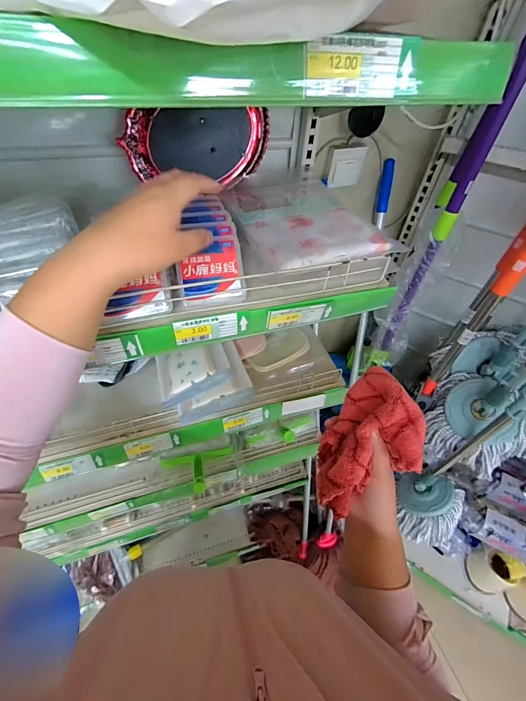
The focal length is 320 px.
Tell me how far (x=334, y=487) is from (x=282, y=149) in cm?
62.4

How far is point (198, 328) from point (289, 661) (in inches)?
12.49

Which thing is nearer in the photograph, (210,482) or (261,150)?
(261,150)

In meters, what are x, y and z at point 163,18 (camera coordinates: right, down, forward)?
(-0.049, -0.162, 0.155)

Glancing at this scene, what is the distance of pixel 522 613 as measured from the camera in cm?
112.6

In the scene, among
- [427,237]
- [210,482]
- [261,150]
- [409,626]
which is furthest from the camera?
[210,482]

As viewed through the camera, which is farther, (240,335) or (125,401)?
(125,401)

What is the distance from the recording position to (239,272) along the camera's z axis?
1.341ft

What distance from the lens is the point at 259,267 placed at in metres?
0.459

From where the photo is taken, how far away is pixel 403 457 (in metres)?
0.376

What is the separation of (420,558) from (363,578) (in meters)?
1.224

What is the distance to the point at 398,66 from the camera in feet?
0.826

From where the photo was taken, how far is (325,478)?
37.2 centimetres

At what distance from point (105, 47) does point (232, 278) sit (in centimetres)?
23.7

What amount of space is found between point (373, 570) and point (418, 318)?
0.937 metres

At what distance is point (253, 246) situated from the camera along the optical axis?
18.56 inches

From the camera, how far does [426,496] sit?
36.91 inches

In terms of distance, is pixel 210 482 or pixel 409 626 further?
pixel 210 482

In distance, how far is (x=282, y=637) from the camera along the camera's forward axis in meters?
0.248

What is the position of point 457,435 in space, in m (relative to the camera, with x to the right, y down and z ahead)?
(0.502, 0.219, 0.817)

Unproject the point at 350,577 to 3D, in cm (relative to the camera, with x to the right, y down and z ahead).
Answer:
(10.8, 28.1, 39.2)

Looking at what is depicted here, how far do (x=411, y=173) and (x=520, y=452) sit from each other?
0.756m

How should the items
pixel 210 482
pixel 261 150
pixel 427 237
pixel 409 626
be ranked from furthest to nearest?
pixel 210 482 > pixel 427 237 > pixel 261 150 > pixel 409 626
